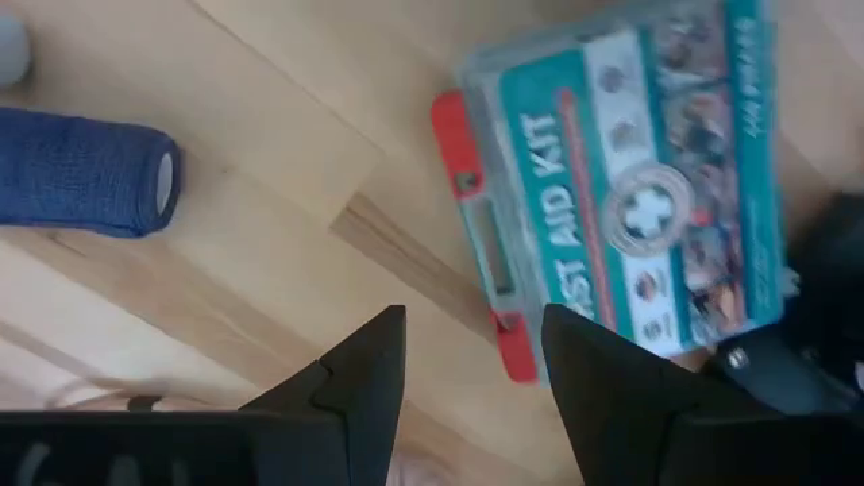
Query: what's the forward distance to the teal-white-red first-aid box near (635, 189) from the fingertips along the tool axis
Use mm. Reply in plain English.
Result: 60 millimeters more.
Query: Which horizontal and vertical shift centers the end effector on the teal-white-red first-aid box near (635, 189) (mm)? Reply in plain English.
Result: About 62 millimeters to the right and 19 millimeters up.
